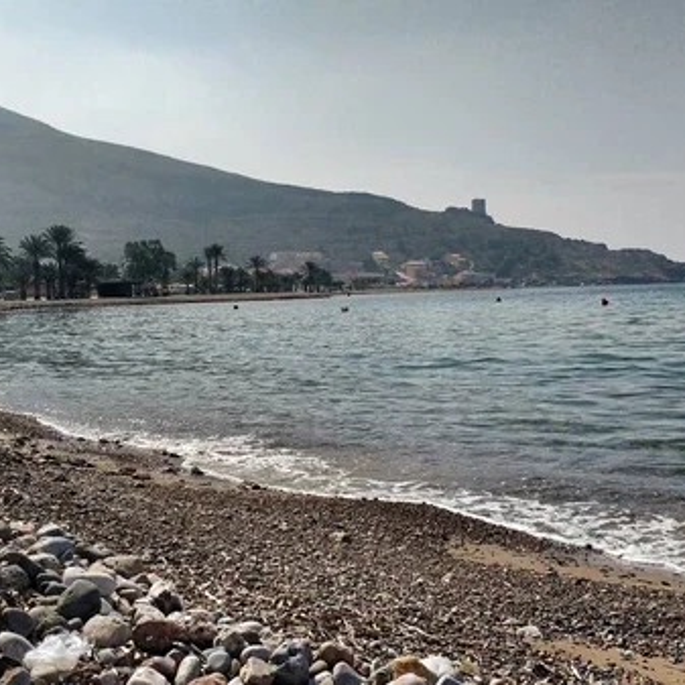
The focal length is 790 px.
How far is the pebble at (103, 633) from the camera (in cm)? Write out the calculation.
Opposite edges: (81, 631), (131, 631)
Actual size ~ 26.0 cm
Apparent size = 131 - 81 = 50 px
Distance from the camera = focal length * actual size / apparent size = 790 * 26.0 / 50 = 410.8 cm
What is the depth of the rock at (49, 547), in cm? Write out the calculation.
Opposite edges: (31, 547), (71, 558)
Actual size ~ 30.9 cm
Apparent size = sqrt((71 - 31)**2 + (558 - 547)**2) = 41 px
Distance from the camera = focal length * actual size / apparent size = 790 * 30.9 / 41 = 595.4 cm
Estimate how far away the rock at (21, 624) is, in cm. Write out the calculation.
Opposite edges: (0, 616), (36, 630)
Actual size ~ 20.3 cm
Apparent size = sqrt((36 - 0)**2 + (630 - 616)**2) = 39 px
Distance from the camera = focal length * actual size / apparent size = 790 * 20.3 / 39 = 411.2 cm
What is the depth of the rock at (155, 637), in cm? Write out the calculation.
Opposite edges: (131, 634), (178, 634)
Actual size ~ 24.9 cm
Apparent size = 178 - 131 = 47 px
Distance from the camera = focal length * actual size / apparent size = 790 * 24.9 / 47 = 418.5 cm
